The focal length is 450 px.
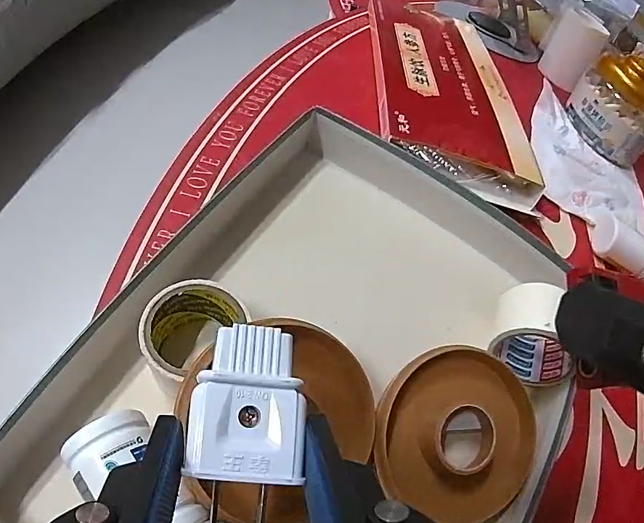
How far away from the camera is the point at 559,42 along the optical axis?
43.5cm

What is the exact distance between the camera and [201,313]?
200mm

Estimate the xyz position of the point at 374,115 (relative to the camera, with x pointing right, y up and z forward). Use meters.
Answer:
(0.043, 0.113, 0.334)

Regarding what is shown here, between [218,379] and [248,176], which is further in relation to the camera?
[248,176]

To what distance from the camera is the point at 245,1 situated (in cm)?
131.8

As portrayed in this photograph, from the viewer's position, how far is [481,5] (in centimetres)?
58.4

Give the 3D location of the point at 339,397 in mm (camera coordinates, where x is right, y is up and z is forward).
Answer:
(8, -55, 175)

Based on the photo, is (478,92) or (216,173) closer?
(216,173)

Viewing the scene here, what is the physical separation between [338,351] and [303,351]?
0.01m

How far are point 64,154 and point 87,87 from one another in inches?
9.66

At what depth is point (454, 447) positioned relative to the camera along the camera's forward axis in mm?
192

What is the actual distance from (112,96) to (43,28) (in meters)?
0.24

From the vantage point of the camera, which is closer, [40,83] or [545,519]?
[545,519]

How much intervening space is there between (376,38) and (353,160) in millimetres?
174

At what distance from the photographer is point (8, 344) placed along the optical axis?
1.859 ft

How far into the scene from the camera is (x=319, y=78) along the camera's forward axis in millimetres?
348

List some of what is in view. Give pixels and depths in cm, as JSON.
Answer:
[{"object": "white plug", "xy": [247, 410], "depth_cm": 10.4}, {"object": "small white jar", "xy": [106, 453], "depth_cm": 13.0}, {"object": "cream tape roll", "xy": [178, 323], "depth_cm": 19.8}, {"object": "white tape roll", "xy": [531, 323], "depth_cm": 19.4}, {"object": "shallow open box", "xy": [324, 199], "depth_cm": 26.9}]

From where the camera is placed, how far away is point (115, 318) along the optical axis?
175mm
